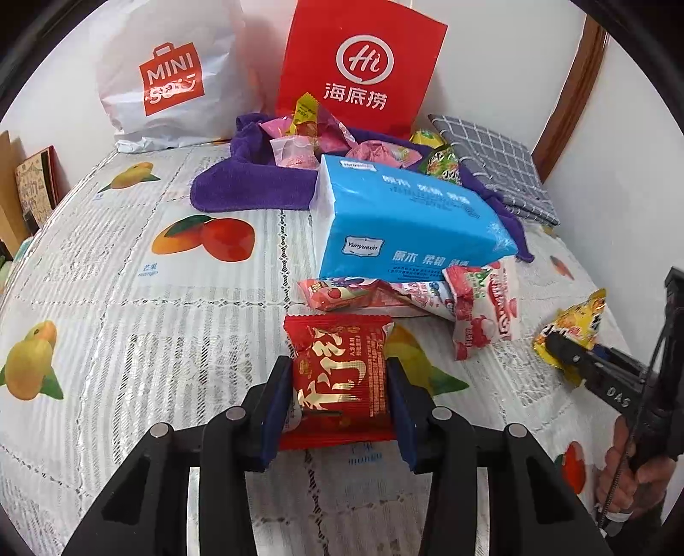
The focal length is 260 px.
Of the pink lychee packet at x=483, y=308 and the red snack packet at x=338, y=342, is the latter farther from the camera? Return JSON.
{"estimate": false}
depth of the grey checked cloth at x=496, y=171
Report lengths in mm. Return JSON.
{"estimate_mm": 409}
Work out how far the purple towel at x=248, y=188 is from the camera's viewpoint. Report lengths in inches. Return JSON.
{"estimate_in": 7.8}
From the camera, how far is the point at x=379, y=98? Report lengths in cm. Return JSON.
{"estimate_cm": 31.1}
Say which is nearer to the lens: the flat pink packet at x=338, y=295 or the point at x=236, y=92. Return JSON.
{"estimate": "flat pink packet at x=338, y=295"}
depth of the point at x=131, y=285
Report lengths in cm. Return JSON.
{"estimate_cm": 13.7}
